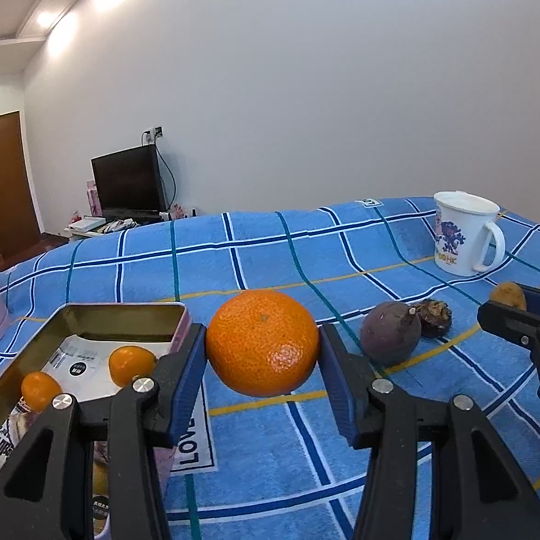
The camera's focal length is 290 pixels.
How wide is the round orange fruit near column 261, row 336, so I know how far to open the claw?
about 44 mm

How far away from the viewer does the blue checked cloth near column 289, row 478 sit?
about 129 mm

